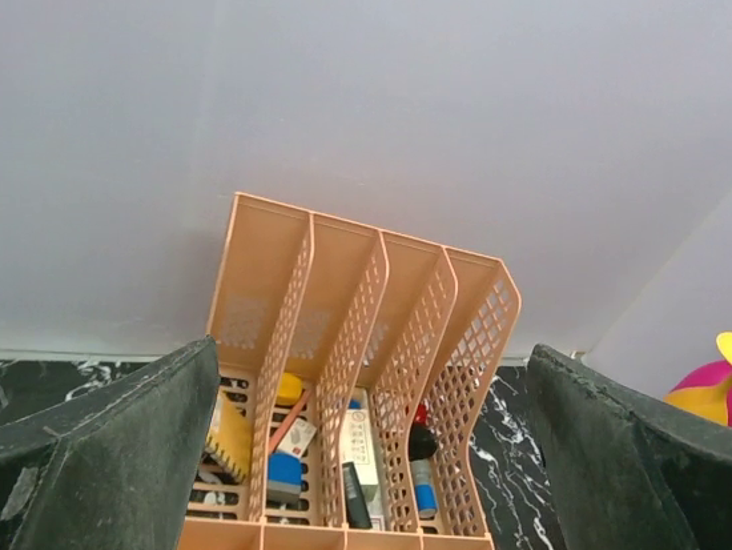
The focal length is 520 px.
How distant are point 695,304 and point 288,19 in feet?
2.562

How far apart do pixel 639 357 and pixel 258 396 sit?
27.79 inches

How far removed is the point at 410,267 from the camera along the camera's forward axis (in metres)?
0.623

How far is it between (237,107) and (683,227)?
76.2 centimetres

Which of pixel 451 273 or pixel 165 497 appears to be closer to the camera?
pixel 165 497

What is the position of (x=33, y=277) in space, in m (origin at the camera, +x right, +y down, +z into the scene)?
(-0.378, 0.003, 0.596)

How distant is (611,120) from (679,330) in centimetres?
40.9

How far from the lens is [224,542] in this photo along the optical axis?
0.473 m

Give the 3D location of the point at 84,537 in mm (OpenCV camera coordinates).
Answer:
(-45, 42, 82)

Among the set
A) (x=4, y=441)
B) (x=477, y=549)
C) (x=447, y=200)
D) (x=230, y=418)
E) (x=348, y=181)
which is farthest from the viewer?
(x=447, y=200)

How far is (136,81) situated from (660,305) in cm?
89.4

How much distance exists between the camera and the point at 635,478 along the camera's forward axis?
83mm

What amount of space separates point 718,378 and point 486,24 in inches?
19.87

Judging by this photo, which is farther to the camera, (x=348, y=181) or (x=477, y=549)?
(x=348, y=181)

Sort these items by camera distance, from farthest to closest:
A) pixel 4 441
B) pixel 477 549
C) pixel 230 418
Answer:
pixel 230 418
pixel 477 549
pixel 4 441

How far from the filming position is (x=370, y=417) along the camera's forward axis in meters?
0.710

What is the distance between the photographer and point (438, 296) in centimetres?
59.6

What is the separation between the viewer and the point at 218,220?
62.4 cm

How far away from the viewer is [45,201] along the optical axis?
0.550m

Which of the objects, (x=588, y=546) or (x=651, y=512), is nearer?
(x=651, y=512)

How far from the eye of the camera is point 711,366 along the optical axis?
0.653 m

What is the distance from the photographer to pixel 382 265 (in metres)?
0.555

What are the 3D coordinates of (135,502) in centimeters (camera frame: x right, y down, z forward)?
(-4.4, 4.4, 9.9)
